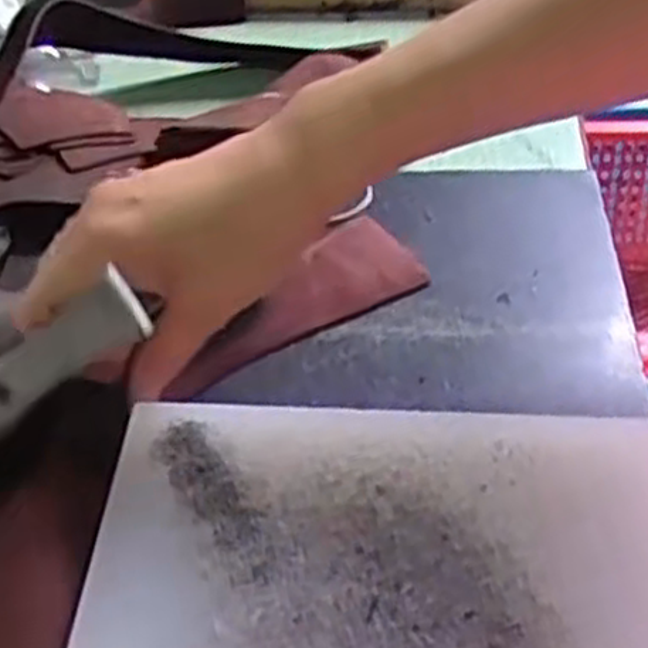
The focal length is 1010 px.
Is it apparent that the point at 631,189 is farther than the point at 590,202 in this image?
Yes

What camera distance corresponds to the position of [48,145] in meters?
0.557

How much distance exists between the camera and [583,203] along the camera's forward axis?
1.710 feet

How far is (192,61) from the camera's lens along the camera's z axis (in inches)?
26.64

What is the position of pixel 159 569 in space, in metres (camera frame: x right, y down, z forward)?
(-0.055, 0.082, 0.333)

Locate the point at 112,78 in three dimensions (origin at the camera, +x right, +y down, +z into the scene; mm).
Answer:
(-136, -158, 652)

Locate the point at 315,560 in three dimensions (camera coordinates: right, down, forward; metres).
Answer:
(-0.003, 0.079, 0.334)

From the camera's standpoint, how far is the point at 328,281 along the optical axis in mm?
474

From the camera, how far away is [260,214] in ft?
1.202

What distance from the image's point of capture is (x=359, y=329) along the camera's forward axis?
46.1cm

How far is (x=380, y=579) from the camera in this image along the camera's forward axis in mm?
329

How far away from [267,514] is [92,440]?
8.0 cm

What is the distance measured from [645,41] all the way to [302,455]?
20.1 centimetres

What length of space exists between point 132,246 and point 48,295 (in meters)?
0.038

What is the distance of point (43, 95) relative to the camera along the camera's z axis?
24.08 inches

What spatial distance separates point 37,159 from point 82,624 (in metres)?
0.307

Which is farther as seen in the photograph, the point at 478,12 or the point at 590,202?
the point at 590,202

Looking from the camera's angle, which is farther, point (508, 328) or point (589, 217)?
point (589, 217)

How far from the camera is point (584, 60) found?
387 mm

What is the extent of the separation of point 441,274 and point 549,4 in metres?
0.147

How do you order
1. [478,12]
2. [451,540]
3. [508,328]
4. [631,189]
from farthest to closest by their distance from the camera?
[631,189] → [508,328] → [478,12] → [451,540]

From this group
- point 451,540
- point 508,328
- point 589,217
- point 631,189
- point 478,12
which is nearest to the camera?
point 451,540

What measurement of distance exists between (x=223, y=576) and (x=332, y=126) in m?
0.163
